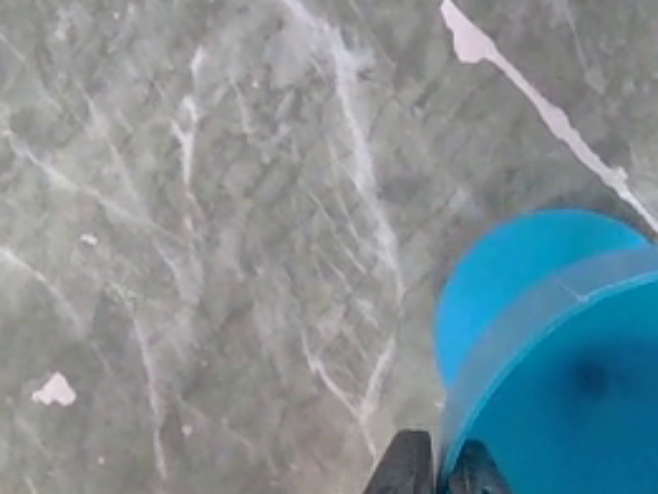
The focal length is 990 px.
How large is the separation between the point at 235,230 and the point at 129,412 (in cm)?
7.2

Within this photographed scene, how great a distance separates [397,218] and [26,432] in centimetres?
14.7

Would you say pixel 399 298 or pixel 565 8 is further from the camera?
pixel 399 298

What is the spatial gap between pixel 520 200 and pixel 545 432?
0.133m

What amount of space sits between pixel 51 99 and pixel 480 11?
0.138 m

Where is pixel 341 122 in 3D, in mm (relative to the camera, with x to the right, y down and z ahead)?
(5, -38, 309)

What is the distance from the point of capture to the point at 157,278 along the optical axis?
0.328 m

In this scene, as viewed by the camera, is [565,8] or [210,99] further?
[210,99]

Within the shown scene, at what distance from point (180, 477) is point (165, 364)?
0.039 metres

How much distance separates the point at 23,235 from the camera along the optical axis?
337 mm

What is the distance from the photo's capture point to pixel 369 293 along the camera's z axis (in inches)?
12.34

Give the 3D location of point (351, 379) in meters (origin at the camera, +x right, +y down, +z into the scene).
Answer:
(0.008, 0.043, 0.318)

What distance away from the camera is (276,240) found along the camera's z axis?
31.8 cm

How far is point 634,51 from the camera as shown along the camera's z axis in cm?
28.8

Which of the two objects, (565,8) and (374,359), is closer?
(565,8)

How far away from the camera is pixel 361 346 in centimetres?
31.6

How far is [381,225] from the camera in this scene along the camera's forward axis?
1.017 ft

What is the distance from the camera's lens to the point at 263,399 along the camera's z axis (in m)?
0.325

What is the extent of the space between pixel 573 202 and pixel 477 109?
4.0 cm

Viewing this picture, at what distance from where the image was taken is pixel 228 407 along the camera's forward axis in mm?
328

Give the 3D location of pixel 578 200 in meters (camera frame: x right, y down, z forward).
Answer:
(0.076, -0.014, 0.296)
